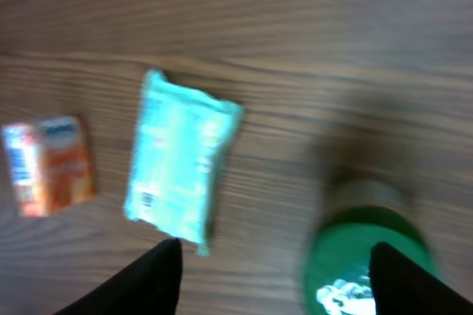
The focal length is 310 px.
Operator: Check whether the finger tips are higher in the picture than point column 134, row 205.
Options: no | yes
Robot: no
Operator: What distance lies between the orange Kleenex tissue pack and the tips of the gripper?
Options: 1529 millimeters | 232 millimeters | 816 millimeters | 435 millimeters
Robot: 232 millimeters
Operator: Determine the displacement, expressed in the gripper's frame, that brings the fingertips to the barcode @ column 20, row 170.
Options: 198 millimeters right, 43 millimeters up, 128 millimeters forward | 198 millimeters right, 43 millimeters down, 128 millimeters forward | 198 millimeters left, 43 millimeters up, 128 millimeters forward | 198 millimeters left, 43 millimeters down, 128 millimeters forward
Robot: 198 millimeters left, 43 millimeters down, 128 millimeters forward
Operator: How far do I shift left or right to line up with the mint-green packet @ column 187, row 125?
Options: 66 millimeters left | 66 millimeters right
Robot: 66 millimeters left
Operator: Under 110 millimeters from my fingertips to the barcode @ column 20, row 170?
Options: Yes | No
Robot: No
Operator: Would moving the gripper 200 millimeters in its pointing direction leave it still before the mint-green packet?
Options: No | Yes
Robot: No
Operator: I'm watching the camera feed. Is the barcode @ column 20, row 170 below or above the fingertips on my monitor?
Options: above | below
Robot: above
